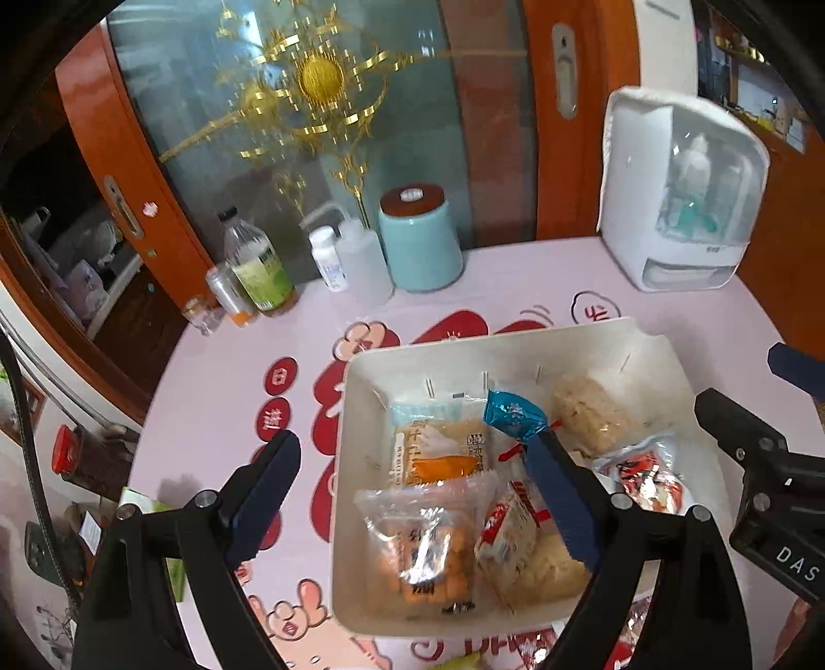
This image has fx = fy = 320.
Hey, how wide's the teal jar? Roughly is fine.
99 millimetres.
What's the as-the-crow-flies distance from the blue foil pack at (512, 414) to the squeeze bottle at (361, 258)? Roughly is fine.
278 millimetres.
Which is farther out, the white bin or the teal jar?
The teal jar.
For this photo, is the squeeze bottle or the blue foil pack closer to the camera?
The blue foil pack.
